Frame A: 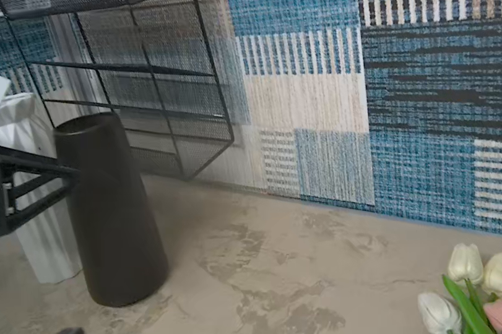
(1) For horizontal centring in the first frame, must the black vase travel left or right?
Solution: right
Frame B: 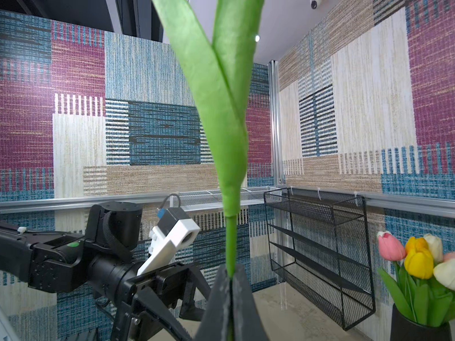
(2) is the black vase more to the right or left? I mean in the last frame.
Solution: right
